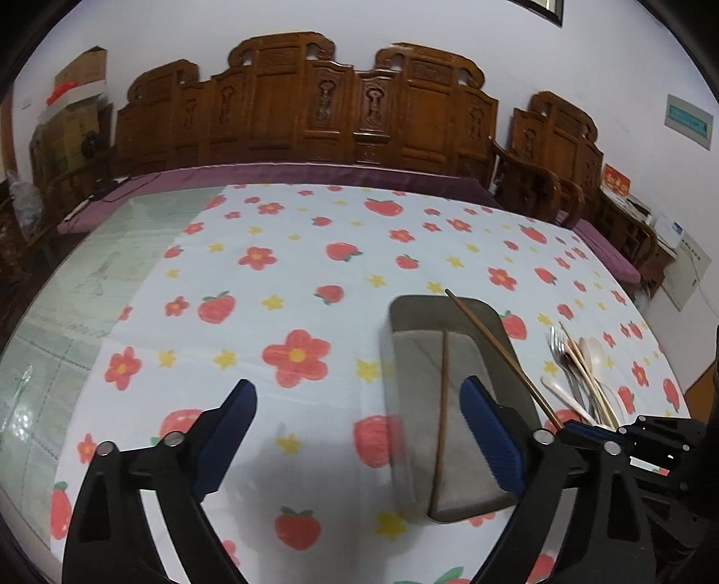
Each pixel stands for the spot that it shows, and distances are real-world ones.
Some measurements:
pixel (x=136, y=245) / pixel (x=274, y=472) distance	0.48 m
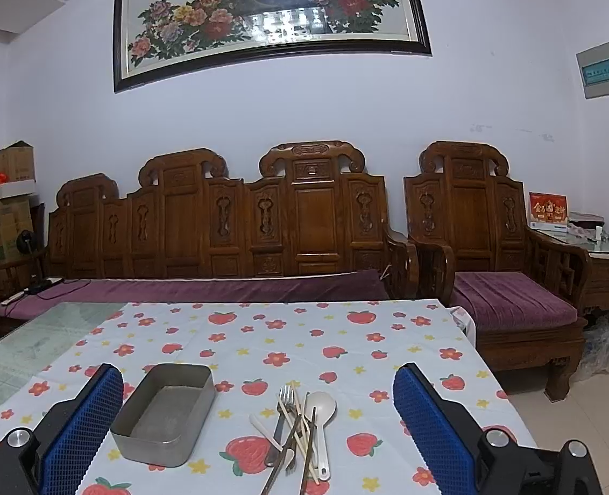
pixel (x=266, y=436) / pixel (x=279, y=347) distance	0.29 m
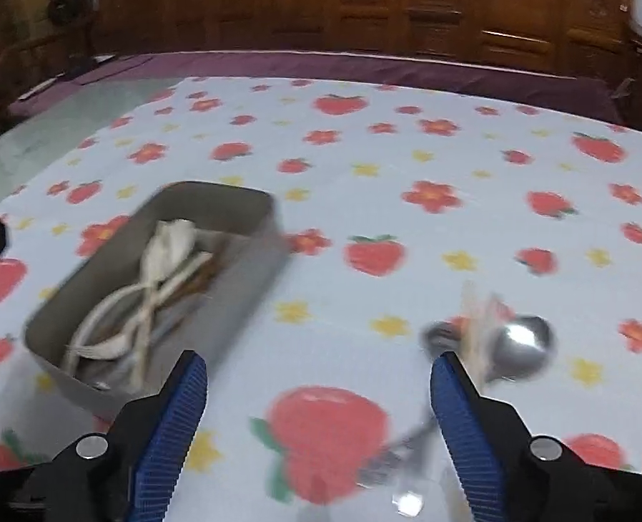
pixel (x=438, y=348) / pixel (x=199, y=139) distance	0.44 m
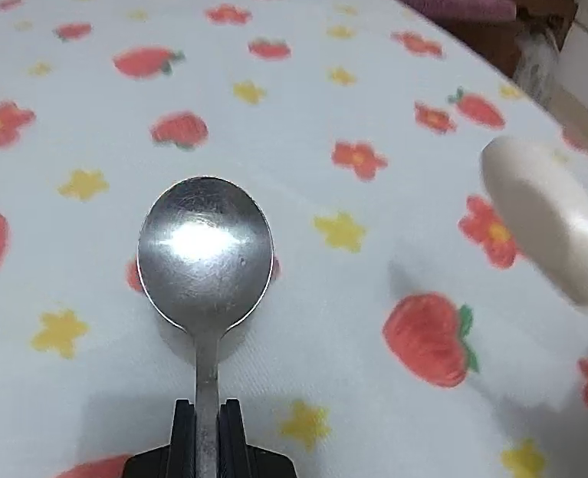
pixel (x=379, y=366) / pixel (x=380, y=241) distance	0.07 m
